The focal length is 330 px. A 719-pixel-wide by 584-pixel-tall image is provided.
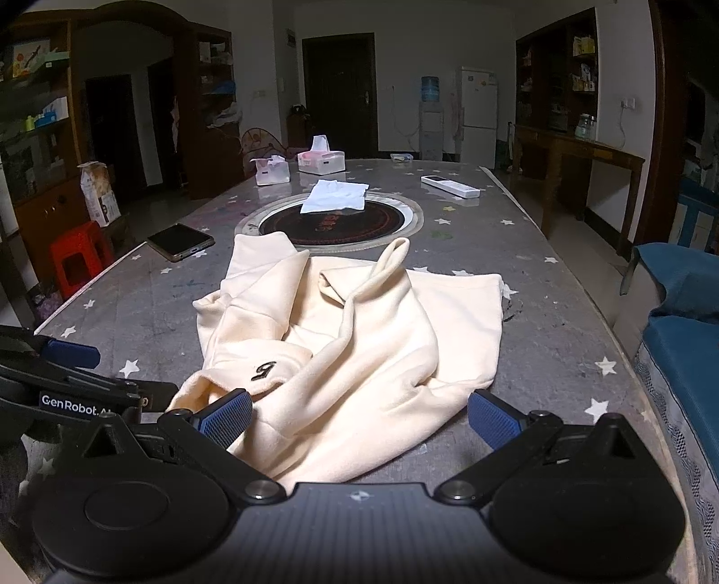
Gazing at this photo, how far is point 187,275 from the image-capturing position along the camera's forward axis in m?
0.394

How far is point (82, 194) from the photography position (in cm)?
153.8

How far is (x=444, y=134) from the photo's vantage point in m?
4.202

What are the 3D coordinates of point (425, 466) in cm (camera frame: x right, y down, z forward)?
(3.9, 9.2, 17.9)

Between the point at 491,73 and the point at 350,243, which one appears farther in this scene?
the point at 491,73

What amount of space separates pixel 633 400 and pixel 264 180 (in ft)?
2.779

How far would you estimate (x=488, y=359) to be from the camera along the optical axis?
225 millimetres

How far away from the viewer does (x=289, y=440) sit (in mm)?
164

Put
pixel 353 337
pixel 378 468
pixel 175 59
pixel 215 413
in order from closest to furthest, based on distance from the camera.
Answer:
pixel 215 413 < pixel 378 468 < pixel 353 337 < pixel 175 59

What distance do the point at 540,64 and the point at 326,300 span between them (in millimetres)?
4625

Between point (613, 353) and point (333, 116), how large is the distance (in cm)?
499.9

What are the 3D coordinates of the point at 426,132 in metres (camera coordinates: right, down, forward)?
(0.958, -2.556, 4.223)

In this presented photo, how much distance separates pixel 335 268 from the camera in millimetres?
319

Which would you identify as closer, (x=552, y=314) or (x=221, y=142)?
(x=552, y=314)

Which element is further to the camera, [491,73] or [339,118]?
[339,118]

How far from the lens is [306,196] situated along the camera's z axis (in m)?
0.674

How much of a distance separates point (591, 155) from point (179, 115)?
402.9 cm

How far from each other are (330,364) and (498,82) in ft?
16.838

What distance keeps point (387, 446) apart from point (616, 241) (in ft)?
9.103

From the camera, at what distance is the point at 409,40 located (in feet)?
11.545

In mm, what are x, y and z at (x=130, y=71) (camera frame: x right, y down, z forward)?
(-3425, -3588, 3104)

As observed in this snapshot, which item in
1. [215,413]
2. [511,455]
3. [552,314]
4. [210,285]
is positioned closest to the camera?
[511,455]

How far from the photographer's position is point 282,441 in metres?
0.157
